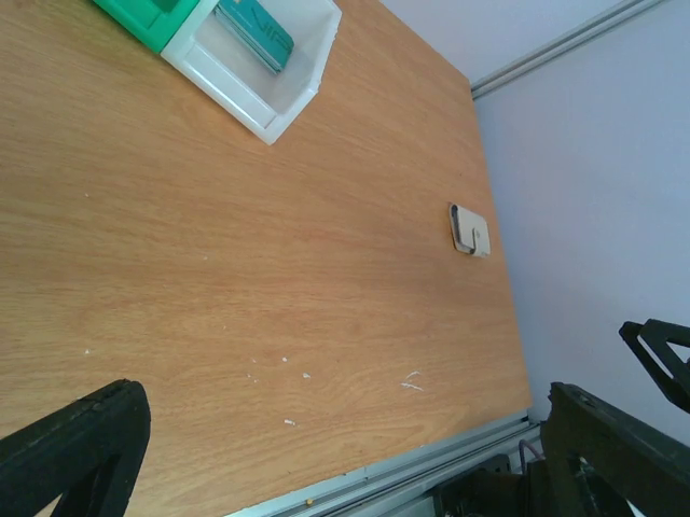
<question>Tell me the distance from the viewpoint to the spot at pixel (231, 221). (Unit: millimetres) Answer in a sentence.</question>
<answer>From where the picture was taken, the spot at pixel (231, 221) is about 385 mm away.</answer>
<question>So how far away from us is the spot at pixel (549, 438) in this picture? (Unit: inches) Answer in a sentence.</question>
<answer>The spot at pixel (549, 438) is at a depth of 3.6 in.</answer>
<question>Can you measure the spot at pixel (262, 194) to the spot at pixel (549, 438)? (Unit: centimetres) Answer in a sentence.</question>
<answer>A straight line from the spot at pixel (262, 194) to the spot at pixel (549, 438) would be 36.5 cm long.</answer>
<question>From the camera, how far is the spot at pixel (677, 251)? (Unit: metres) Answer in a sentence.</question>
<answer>The spot at pixel (677, 251) sits 0.686 m from the camera.</answer>
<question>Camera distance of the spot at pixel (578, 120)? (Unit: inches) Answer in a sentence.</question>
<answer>In this image, the depth of the spot at pixel (578, 120) is roughly 32.3 in.</answer>
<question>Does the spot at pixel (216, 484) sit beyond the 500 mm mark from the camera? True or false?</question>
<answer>False</answer>
